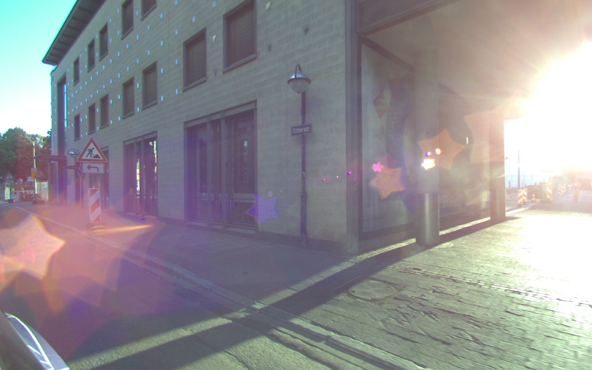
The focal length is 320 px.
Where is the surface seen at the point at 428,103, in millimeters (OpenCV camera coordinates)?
(2910, -1744, 7085)

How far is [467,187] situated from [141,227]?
447 inches

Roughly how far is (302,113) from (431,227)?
3682mm

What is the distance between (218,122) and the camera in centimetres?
953

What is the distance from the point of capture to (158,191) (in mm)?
12046

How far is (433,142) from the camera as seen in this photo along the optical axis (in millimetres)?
7026

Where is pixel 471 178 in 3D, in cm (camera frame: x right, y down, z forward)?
(623, -21, 1149)

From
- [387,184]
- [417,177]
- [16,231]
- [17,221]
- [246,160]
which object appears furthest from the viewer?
[246,160]

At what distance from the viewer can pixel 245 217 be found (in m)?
8.70

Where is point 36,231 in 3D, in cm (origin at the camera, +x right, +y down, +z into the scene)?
(-906, 159, 1106)

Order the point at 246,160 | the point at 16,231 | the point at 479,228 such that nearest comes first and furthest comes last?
the point at 479,228 → the point at 16,231 → the point at 246,160

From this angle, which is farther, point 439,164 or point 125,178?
point 125,178

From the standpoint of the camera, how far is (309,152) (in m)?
6.73

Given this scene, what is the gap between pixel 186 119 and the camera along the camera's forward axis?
10.5 m

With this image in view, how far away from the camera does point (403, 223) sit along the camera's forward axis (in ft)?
24.8

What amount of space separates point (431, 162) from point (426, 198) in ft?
2.57

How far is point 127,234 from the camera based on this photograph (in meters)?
9.74

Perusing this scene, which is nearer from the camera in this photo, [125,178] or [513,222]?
[513,222]

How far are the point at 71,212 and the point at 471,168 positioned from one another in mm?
20128

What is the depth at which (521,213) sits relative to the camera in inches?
613

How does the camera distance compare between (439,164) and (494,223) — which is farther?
(494,223)

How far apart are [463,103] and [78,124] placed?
23083mm

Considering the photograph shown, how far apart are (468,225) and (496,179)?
2607 mm
